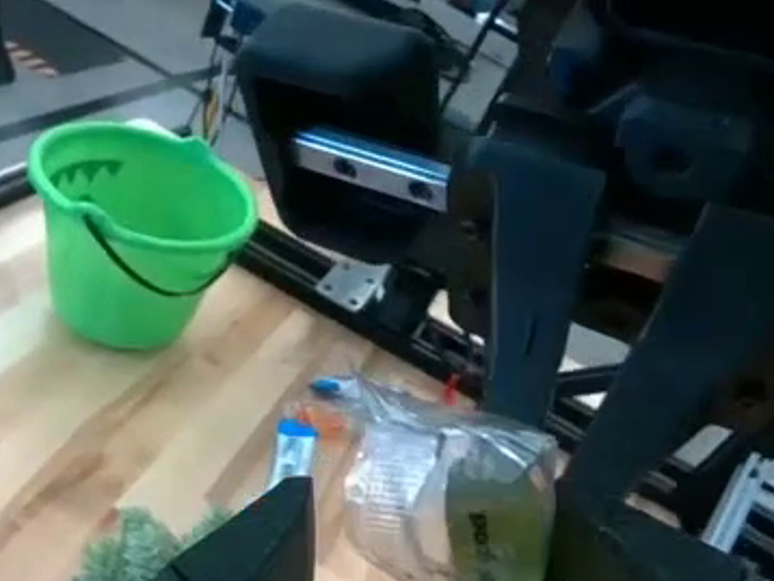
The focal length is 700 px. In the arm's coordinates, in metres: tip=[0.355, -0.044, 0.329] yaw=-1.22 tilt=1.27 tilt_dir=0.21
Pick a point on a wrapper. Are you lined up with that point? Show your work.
Wrapper: pixel (457, 506)
Going straight down, the gripper lands at: (436, 508)
Error right in the image ≈ 0.001 m
Error up in the image ≈ -0.004 m
Image right, in the arm's axes = (cos(yaw), sin(yaw)) = (cos(-1.22), sin(-1.22)) = (0.344, -0.939)
Image up, in the arm's axes = (-sin(yaw), cos(yaw)) = (0.939, 0.344)
Move = error right × image right + error up × image up = 0.001 × (0.344, -0.939) + (-0.004) × (0.939, 0.344) = (-0.003, -0.002) m
New position = tip + move = (0.355, -0.044) + (-0.003, -0.002) = (0.352, -0.046) m
Distance to move = √((-0.003)² + (-0.002)²) = 0.004 m
Lined up (within 0.02 m)? 0.004 < 0.02, so yes
